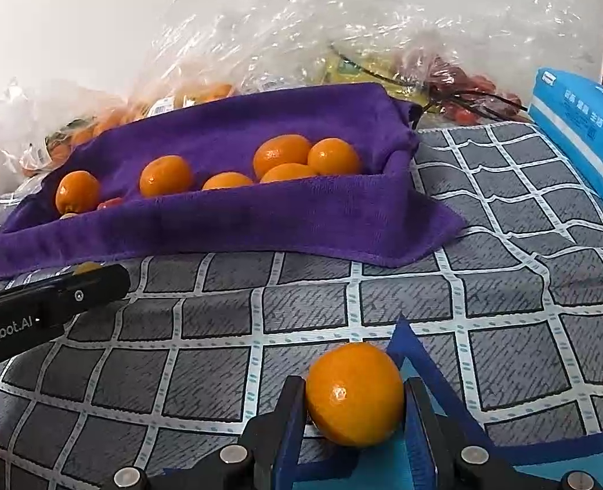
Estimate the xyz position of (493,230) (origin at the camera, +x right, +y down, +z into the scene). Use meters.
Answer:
(0.109, -0.011, 0.185)

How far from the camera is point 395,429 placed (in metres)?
0.099

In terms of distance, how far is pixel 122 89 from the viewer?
1.656ft

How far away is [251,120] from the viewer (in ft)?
1.165

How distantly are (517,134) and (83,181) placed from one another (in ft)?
1.224

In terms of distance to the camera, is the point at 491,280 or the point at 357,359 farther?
the point at 491,280

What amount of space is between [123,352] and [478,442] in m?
0.165

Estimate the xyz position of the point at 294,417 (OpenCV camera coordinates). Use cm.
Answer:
(-0.3, 4.7, 9.1)

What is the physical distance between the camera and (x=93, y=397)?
0.139 metres

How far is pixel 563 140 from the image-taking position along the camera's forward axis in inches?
8.96

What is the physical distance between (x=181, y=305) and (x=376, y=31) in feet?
1.112

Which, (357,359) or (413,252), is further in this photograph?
(413,252)

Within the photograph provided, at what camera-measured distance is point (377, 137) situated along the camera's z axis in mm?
232

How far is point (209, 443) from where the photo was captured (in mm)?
116

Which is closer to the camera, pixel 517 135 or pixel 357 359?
pixel 357 359

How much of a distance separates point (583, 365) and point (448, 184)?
0.148 meters

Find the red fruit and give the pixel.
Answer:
[109, 202]

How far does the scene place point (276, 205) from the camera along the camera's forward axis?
188 mm
